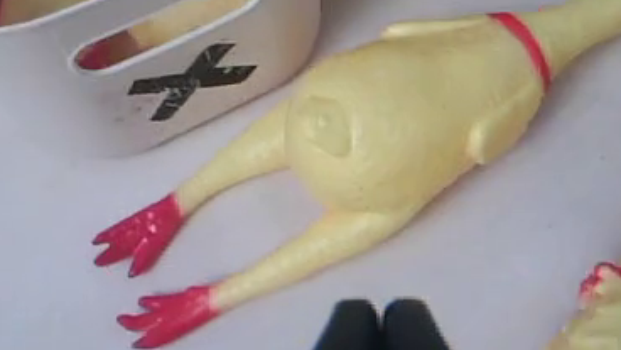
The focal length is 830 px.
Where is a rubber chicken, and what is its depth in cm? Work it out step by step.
Pixel: (397, 115)
Opposite edges: (384, 31), (481, 165)
Span in pixels = √((481 - 384)² + (165 - 31)²) = 165 px
Actual span ≈ 7.6 cm
Distance from the camera = focal length × actual span / span in pixels = 830 × 7.6 / 165 = 38.2 cm
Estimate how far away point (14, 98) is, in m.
0.345
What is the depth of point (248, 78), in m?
0.401
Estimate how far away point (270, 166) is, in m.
0.408
